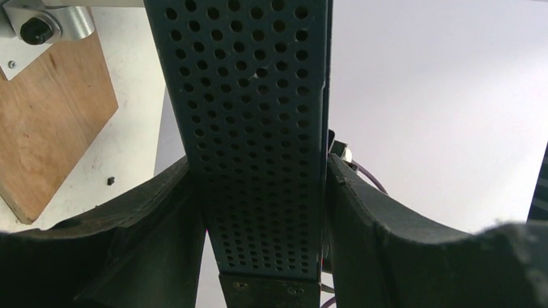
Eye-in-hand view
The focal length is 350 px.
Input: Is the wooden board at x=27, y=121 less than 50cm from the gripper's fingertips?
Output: yes
